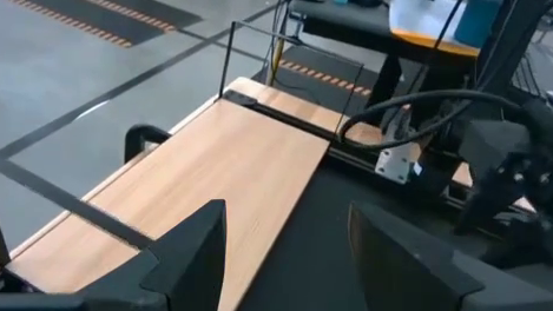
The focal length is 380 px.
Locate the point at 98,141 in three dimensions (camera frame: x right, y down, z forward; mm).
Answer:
(-860, -65, 1789)

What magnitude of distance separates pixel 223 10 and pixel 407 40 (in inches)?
119.70

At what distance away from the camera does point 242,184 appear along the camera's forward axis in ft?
1.58

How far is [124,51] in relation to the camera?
253.8cm

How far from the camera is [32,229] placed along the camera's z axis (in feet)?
4.41

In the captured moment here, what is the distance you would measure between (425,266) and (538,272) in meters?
0.58

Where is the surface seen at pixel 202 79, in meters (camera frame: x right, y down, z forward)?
(-0.486, -0.495, 2.455)

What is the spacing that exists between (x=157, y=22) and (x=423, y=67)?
8.681ft

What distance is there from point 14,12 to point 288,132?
3.00 meters

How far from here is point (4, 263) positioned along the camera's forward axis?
1.058ft

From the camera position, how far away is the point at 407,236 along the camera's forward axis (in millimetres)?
82

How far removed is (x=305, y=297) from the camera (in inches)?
16.69

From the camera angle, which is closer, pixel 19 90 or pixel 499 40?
pixel 499 40

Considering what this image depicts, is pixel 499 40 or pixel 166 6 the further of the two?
pixel 166 6

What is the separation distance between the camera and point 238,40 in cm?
304.4

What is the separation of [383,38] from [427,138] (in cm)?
34.5

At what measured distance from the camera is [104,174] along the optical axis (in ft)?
5.36

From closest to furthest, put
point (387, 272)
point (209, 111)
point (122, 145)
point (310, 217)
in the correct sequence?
1. point (387, 272)
2. point (310, 217)
3. point (209, 111)
4. point (122, 145)

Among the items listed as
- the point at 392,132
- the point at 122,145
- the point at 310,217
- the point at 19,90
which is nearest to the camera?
the point at 310,217

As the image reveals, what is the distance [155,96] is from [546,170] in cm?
213.2

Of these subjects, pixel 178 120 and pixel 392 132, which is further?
pixel 178 120

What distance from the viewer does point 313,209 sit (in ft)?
1.77

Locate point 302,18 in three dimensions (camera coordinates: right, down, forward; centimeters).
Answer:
(5.6, -30.4, 84.3)
